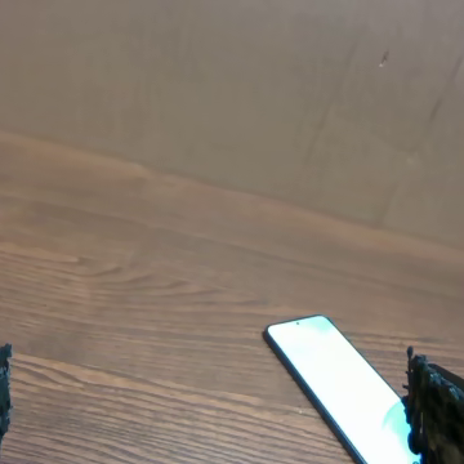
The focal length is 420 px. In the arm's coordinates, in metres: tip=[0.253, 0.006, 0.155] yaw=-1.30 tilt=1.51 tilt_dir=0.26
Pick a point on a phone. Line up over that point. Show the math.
Phone: pixel (358, 405)
Where the gripper would land: below the picture
Offset right in the picture: about 0.166 m
Offset up in the picture: about 0.148 m
Picture right, in the arm's axes = (cos(yaw), sin(yaw)) = (cos(-1.30), sin(-1.30)) = (0.267, -0.964)
Picture up, in the arm's axes = (-sin(yaw), cos(yaw)) = (0.964, 0.267)
Move = offset right * picture right + offset up * picture up = 0.166 * (0.267, -0.964) + 0.148 * (0.964, 0.267) = (0.187, -0.121) m
New position = tip + move = (0.253, 0.006) + (0.187, -0.121) = (0.440, -0.115) m
Length of the move = sqrt(0.187^2 + (-0.121)^2) = 0.223 m
Lined up already (within 0.02 m)? 0.223 >= 0.02, so no
